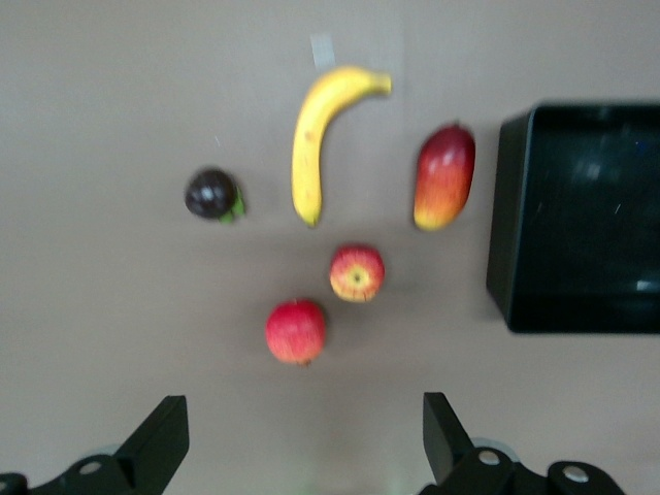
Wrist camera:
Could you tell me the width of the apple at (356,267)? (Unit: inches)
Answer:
2.4 inches
